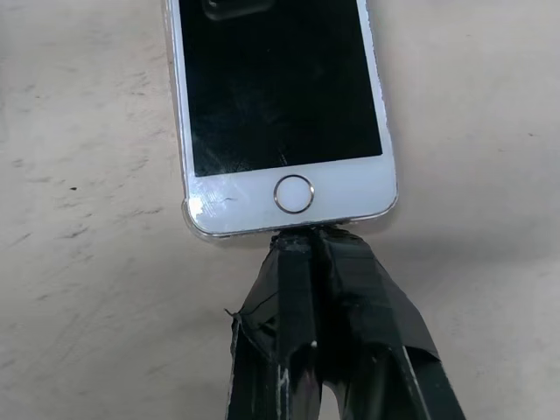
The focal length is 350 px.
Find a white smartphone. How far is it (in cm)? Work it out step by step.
Location: (284, 142)
Edge pixels: (177, 119), (382, 100)
Size in pixels = √((382 − 177)² + (119 − 100)²) = 206 px
Physical size ≈ 5.8 cm
Depth = focal length × physical size ÷ size in pixels = 350 × 5.8 ÷ 206 = 9.9 cm
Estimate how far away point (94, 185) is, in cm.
10.5
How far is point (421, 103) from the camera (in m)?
0.11
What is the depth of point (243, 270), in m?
0.10
